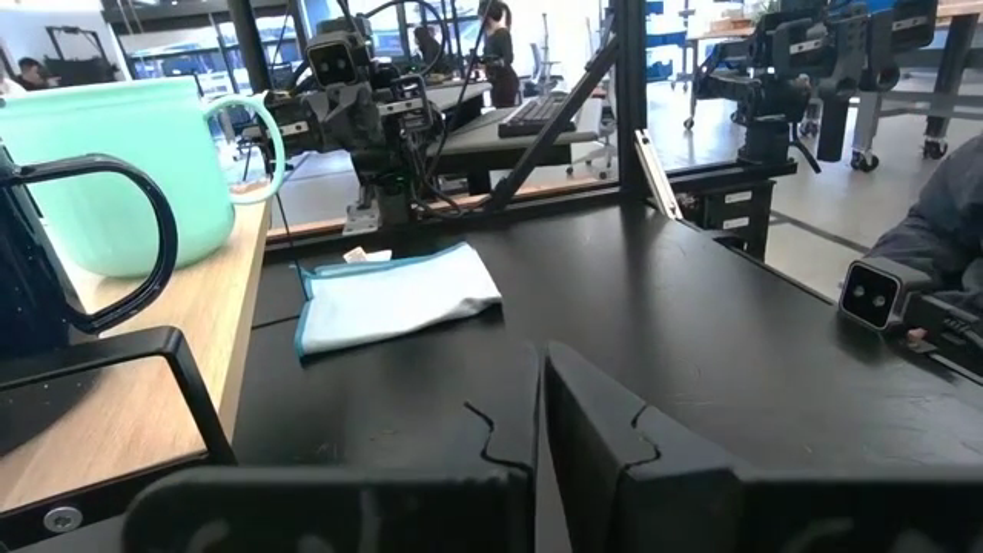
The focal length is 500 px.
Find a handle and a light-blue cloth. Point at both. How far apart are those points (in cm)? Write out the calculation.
Handle: pixel (111, 315), depth ≈ 17.6 cm
Light-blue cloth: pixel (377, 300), depth ≈ 51.9 cm
Difference in the image plane ≈ 1.5 cm
Depth difference = 51.9 − 17.6 = 34.3 cm
Distance = √(difference in the image plane² + depth difference²) = √(1.5² + 34.3²) = 34.3 cm
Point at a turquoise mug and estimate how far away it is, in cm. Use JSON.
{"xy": [139, 120], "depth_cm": 22.8}
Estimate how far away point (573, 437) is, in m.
0.080
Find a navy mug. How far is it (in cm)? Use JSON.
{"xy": [46, 323], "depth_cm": 15.4}
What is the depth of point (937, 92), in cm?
316.3
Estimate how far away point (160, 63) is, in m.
4.036
